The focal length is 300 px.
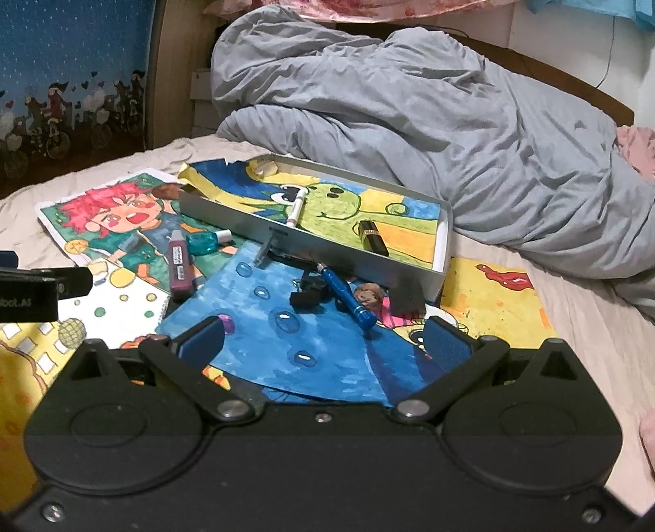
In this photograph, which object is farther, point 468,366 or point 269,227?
point 269,227

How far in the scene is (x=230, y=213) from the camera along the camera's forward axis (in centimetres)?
34.8

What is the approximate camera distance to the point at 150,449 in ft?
0.130

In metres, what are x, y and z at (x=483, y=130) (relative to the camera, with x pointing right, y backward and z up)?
(0.318, -0.524, 0.253)

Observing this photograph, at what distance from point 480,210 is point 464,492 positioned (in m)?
0.514

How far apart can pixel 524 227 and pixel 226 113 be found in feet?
2.783

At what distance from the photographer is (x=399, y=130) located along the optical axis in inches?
22.19

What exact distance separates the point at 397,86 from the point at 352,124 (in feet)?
0.433

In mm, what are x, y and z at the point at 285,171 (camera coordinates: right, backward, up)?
(-82, -592, 167)

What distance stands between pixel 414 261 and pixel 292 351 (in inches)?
8.65

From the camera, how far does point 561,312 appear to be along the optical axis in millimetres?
318

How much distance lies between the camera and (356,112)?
1.983 ft

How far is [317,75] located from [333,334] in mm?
664

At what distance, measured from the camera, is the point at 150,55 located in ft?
2.910

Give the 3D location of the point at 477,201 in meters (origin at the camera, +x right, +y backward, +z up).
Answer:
(0.260, -0.473, 0.091)

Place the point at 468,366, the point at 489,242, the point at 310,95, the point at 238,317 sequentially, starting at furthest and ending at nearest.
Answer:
the point at 310,95 → the point at 489,242 → the point at 238,317 → the point at 468,366

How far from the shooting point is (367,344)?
238 mm

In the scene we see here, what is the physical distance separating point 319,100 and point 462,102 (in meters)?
0.325

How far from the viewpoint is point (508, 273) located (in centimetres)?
38.1

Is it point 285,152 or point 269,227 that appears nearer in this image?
point 269,227

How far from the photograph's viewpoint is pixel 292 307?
259 millimetres

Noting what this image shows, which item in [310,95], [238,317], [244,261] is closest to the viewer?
[238,317]

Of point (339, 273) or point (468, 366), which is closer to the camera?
point (468, 366)
